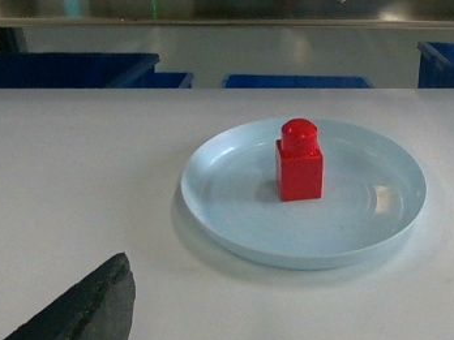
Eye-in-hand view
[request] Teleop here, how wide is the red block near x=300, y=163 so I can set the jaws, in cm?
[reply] 3.2 centimeters
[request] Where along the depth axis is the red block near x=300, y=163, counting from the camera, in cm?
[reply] Maybe 38.2 centimeters.
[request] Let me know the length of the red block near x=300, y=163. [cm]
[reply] About 6.2 centimeters, I think.
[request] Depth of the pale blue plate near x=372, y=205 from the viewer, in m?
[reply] The depth is 0.397 meters.
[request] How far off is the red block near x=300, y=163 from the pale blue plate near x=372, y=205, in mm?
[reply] Best guess: 65 millimeters.
